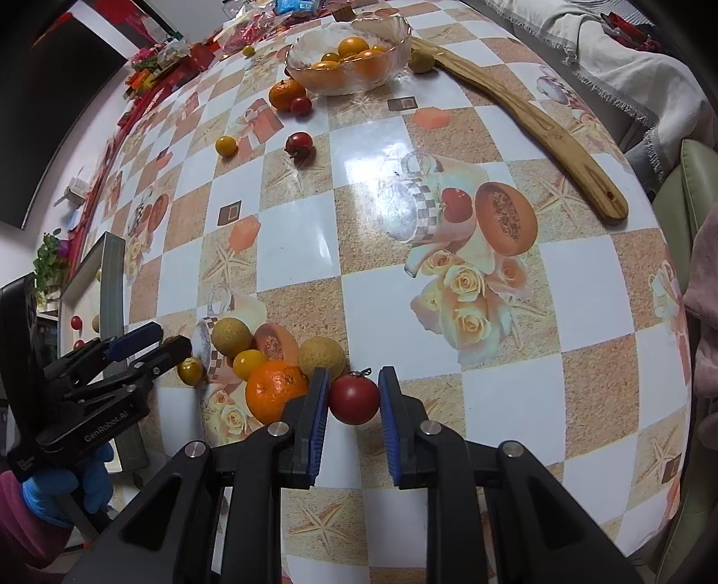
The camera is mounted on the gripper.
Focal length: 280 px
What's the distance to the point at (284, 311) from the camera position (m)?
About 0.178 m from the camera.
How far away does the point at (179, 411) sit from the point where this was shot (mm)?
Depth: 191 mm.
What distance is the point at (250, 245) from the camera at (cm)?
The point at (250, 245) sits about 19.8 cm away.
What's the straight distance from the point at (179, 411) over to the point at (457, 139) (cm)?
Around 31.1 cm, point to point.
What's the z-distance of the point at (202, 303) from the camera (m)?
0.202 m.
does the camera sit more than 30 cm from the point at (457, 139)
no
